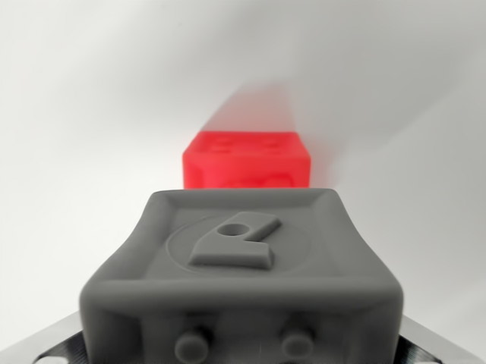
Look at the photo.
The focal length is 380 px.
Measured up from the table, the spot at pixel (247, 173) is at 5.2 cm.
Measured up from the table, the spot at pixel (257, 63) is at 0.0 cm.
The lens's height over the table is 20.8 cm.
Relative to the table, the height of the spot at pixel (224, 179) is 5.2 cm.
